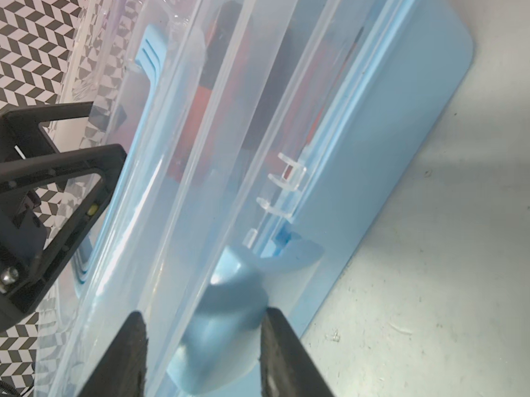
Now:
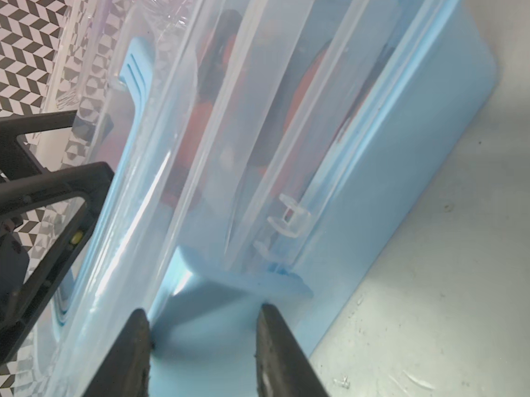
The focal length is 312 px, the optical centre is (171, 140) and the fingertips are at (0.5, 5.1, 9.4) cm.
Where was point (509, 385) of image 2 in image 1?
[476, 322]
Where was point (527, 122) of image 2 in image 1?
[496, 93]
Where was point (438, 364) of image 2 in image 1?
[417, 311]
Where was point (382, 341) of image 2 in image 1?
[369, 296]
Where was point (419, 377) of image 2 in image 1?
[400, 324]
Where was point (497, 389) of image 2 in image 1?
[466, 328]
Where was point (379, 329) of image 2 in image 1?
[366, 286]
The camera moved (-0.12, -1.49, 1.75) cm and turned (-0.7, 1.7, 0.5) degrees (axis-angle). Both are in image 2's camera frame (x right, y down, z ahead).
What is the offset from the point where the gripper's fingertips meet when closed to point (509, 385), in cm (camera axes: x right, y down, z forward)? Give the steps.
In image 1: (476, 322)
Lens distortion: small
Corrected for the turn = (476, 322) rotated by (0.7, -1.7, -0.5) degrees = (458, 309)
Parallax in y = 309 - 385 = -76 px
Pixels from centre = 309 - 140 = 169 px
Depth = (focal length * move down - pixels from centre * move ahead) / parallax = (312 * (-1.49) - 169 * 1.75) / (-76) = (-464.88 - 295.75) / (-76) = -760.63 / (-76) = 10.0 cm
Right of the camera ~ 10.9 cm
Down from the camera ~ 7.4 cm
Offset = (right, down, depth) - fingertips = (10.9, 7.4, 10.0) - (0.5, 5.1, 9.4) = (10.4, 2.3, 0.6) cm
Between the fingers? no
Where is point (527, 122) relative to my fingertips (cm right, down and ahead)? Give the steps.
In image 1: (496, 93)
Lens distortion: small
Corrected for the turn = (496, 93) rotated by (0.7, -1.7, -0.5) degrees = (477, 88)
Parallax in x = 477 - 527 = -50 px
Pixels from centre = 477 - 171 = 306 px
Depth = (focal length * move right - pixels from centre * move ahead) / parallax = (312 * (-0.12) - 306 * 1.75) / (-50) = (-37.44 - 535.5) / (-50) = -572.94 / (-50) = 11.5 cm
Right of the camera = (x - centre x) * depth / focal length = (527 - 171) * 11.5 / 312 = 13.1 cm
Down from the camera = (y - centre y) * depth / focal length = (122 - 140) * 11.5 / 312 = -0.7 cm
Offset = (right, down, depth) - fingertips = (13.1, -0.7, 11.5) - (0.5, 5.1, 9.4) = (12.6, -5.8, 2.1) cm
Between the fingers? no
